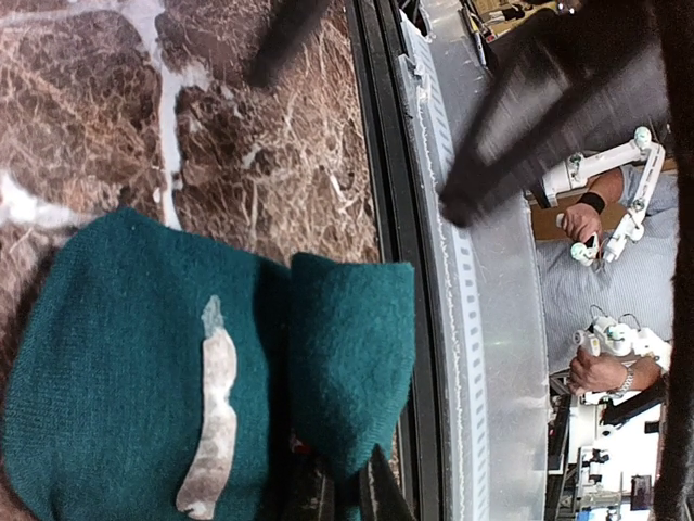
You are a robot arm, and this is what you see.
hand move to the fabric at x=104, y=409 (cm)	4 to the left, 4 up and 2 back
